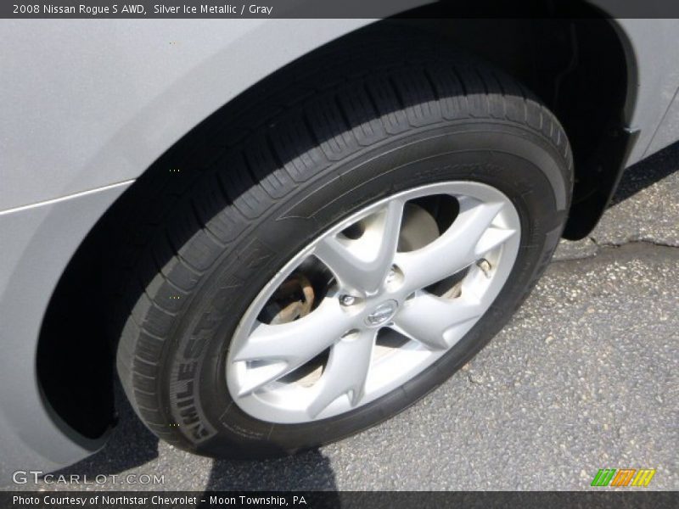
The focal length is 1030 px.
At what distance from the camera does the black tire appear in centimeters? 118
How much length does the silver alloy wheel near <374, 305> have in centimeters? 45
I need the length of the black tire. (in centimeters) 58
